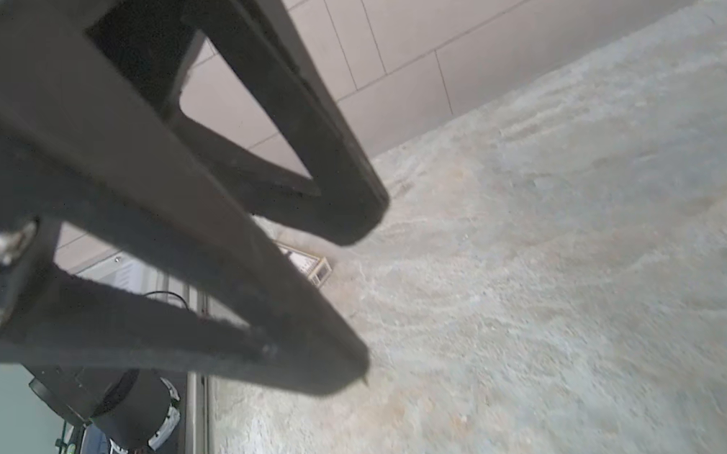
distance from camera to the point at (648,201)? The point at (648,201) sits about 17.2 in away.
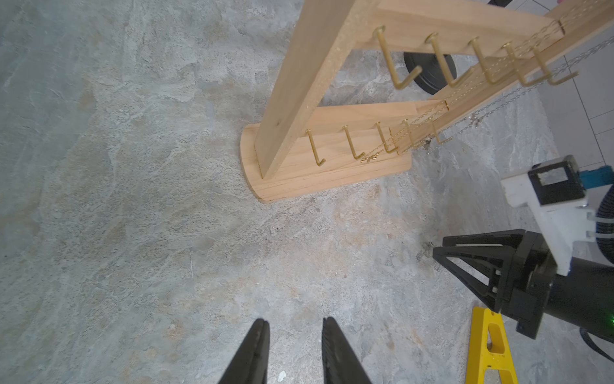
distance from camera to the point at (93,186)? The point at (93,186) sits about 7.4 in away.
